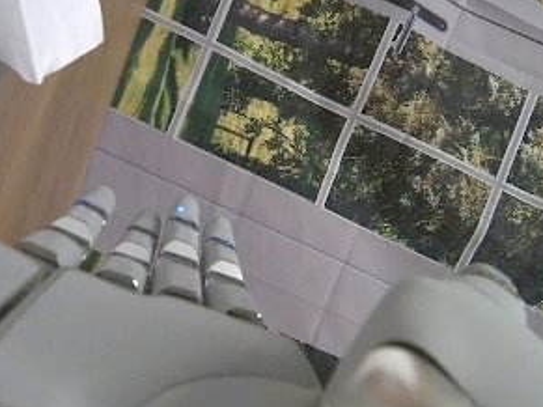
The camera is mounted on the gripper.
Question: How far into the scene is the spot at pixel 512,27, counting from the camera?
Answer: 21.4 inches

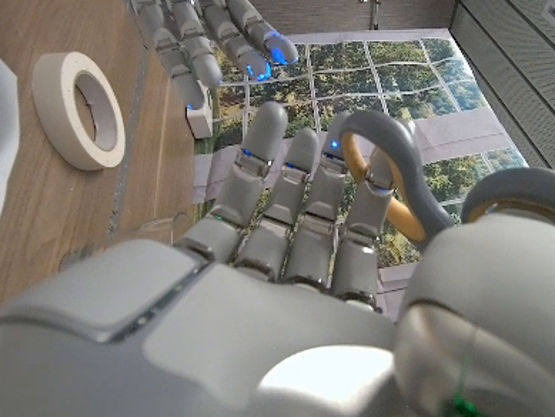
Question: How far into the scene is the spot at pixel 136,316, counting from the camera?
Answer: 2.5 inches

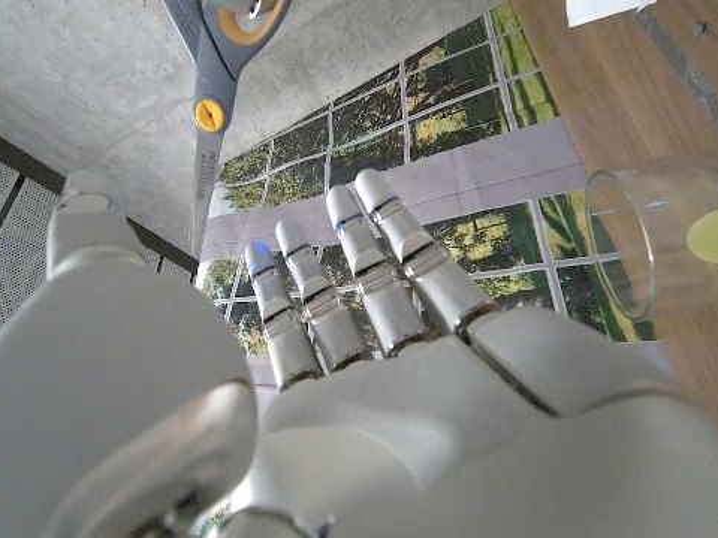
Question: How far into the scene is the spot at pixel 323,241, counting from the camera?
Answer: 29.0 inches

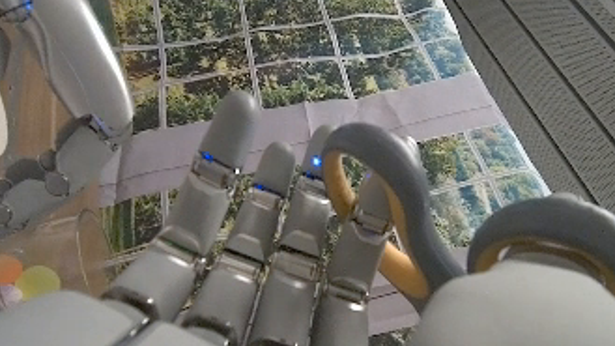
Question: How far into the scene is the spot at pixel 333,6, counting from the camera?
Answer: 44.9 inches

